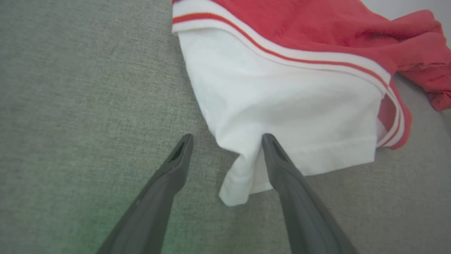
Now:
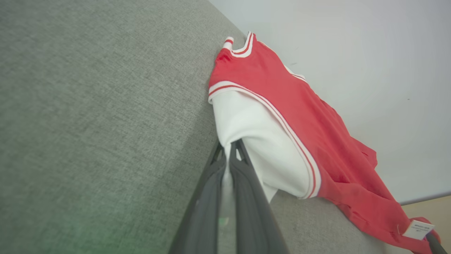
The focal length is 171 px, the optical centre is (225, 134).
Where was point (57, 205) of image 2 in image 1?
[112, 106]
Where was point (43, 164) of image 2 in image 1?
[91, 81]
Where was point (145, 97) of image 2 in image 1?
[152, 22]
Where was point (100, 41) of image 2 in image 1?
out of view
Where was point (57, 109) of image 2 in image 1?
[86, 43]
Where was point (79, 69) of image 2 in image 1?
[91, 13]
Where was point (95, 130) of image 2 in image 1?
[120, 52]
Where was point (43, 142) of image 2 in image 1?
[85, 67]
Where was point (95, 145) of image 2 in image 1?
[124, 62]
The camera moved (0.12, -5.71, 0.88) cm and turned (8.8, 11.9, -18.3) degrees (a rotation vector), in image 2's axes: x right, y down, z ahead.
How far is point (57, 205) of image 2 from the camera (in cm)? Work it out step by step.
In image 1: (112, 106)
Lens distortion: too large to triangulate
Estimated depth: about 7.4 cm
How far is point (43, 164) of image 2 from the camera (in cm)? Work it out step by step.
In image 1: (91, 81)
Lens distortion: too large to triangulate
Estimated depth: about 7.5 cm
